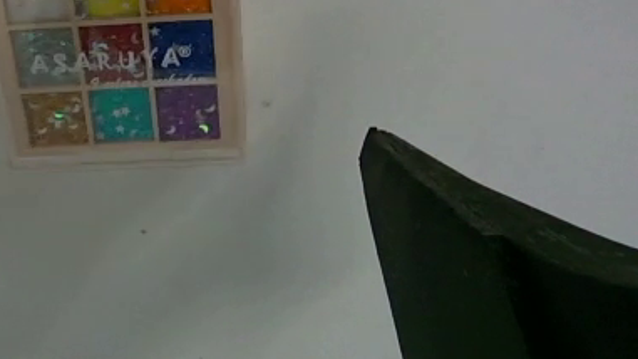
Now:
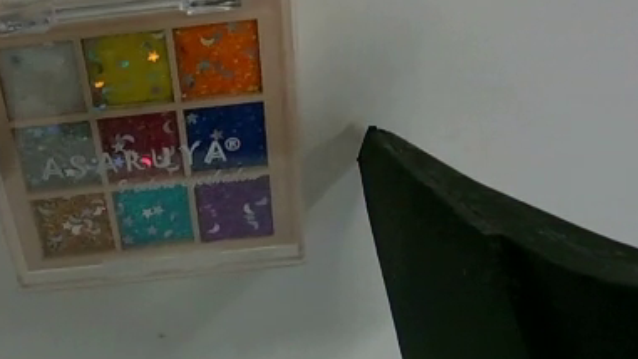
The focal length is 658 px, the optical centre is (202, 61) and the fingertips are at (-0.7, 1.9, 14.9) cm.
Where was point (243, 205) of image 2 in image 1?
[195, 110]
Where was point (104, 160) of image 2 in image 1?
[81, 59]
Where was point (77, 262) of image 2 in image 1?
[58, 152]
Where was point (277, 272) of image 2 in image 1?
[223, 170]
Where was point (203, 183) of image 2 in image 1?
[161, 86]
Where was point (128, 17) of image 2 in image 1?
out of view
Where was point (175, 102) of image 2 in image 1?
[141, 16]
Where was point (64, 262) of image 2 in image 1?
[47, 152]
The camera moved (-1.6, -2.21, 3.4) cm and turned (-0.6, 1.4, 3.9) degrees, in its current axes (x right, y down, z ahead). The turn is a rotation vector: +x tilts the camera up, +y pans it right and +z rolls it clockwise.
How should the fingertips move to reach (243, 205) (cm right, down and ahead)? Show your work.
In image 1: (195, 110)
Lens distortion: small
Without the rotation = (195, 110) rotated by (0.6, -1.4, -3.9) degrees = (182, 104)
Shift in y = 104 - 205 = -101 px
Pixels from centre = 104 - 61 = 43 px
Depth = (focal length * move down - pixels from centre * move ahead) / shift = (658 * (-2.21) - 43 * 3.4) / (-101) = (-1454.18 - 146.2) / (-101) = -1600.38 / (-101) = 15.8 cm
Right of the camera = (x - centre x) * depth / focal length = (243 - 202) * 15.8 / 658 = 1.0 cm
Down from the camera = (y - centre y) * depth / focal length = (205 - 61) * 15.8 / 658 = 3.5 cm
Offset = (right, down, depth) - fingertips = (1.0, 3.5, 15.8) - (-0.7, 1.9, 14.9) = (1.7, 1.6, 0.9) cm
Between the fingers? maybe
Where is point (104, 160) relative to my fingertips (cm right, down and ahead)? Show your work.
In image 1: (81, 59)
Lens distortion: small
Without the rotation = (81, 59) rotated by (0.6, -1.4, -3.9) degrees = (64, 61)
Shift in y = 61 - 160 = -99 px
Pixels from centre = 61 - 61 = 0 px
Depth = (focal length * move down - pixels from centre * move ahead) / shift = (658 * (-2.21) - 0 * 3.4) / (-99) = (-1454.18 - 0) / (-99) = -1454.18 / (-99) = 14.7 cm
Right of the camera = (x - centre x) * depth / focal length = (104 - 202) * 14.7 / 658 = -2.2 cm
Down from the camera = (y - centre y) * depth / focal length = (160 - 61) * 14.7 / 658 = 2.2 cm
Offset = (right, down, depth) - fingertips = (-2.2, 2.2, 14.7) - (-0.7, 1.9, 14.9) = (-1.5, 0.3, -0.2) cm
Between the fingers? yes
